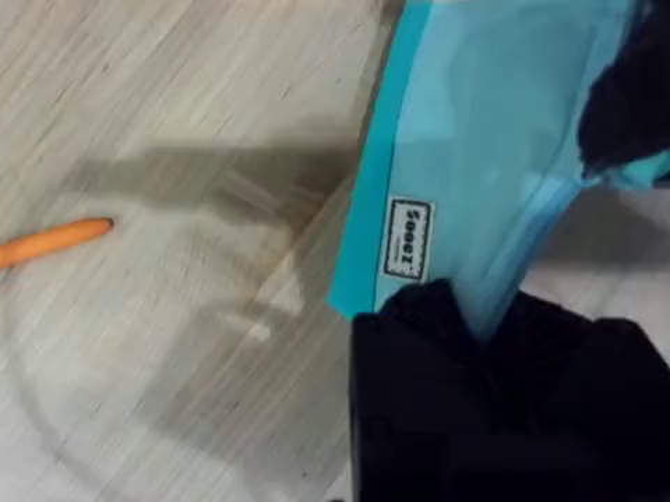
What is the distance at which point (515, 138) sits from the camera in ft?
0.562

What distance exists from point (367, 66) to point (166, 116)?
3.89 inches

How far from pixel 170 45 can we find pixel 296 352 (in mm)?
157

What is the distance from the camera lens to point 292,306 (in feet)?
0.823

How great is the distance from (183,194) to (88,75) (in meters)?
0.067

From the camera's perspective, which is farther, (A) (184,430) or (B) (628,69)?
(A) (184,430)

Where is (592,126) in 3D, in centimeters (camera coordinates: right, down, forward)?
(7.2, -3.5, 14.1)

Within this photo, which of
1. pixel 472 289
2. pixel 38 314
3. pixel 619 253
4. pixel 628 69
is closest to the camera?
pixel 628 69

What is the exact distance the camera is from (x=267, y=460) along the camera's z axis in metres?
0.253

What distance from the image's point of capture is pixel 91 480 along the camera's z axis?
0.242m

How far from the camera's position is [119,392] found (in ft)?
0.793

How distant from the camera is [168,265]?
0.242 m

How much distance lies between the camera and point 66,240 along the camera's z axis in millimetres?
228

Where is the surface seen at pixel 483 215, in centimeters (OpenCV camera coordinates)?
(5.2, -1.2, 17.6)

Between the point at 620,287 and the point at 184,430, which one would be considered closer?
the point at 184,430

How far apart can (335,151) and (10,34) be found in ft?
0.501

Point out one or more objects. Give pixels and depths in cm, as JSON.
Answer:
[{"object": "orange pen", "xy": [13, 251], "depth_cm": 22.6}]

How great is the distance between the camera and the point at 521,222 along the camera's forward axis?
6.61 inches
